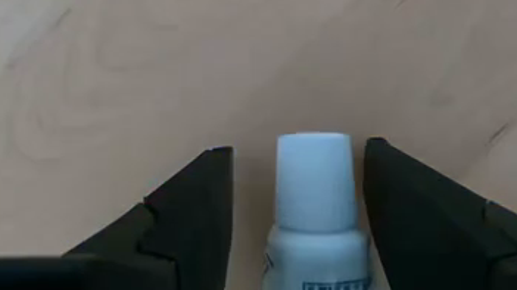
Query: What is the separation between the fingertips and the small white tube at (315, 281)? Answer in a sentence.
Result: The straight-line distance between the gripper tips and the small white tube at (315, 281) is 1.1 in.
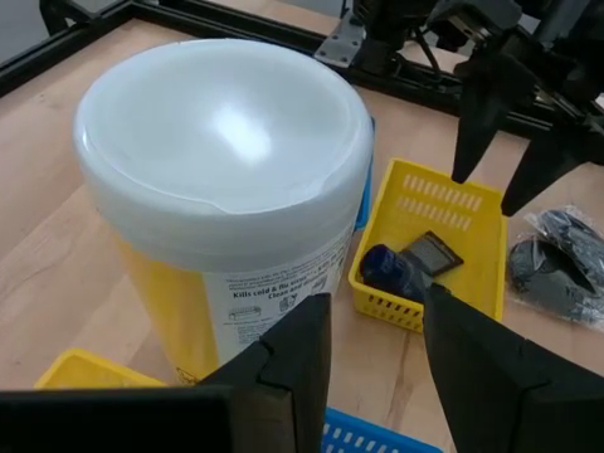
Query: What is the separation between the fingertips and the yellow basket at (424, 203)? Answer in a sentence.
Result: The straight-line distance between the gripper tips and the yellow basket at (424, 203) is 11.9 in.
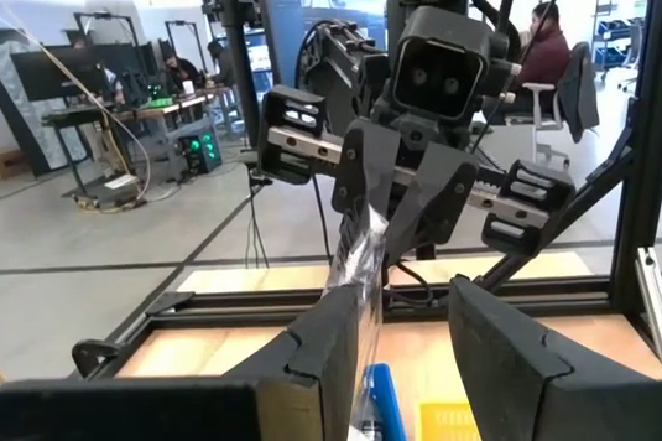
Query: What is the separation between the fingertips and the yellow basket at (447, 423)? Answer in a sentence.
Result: The straight-line distance between the gripper tips and the yellow basket at (447, 423) is 13.6 in.
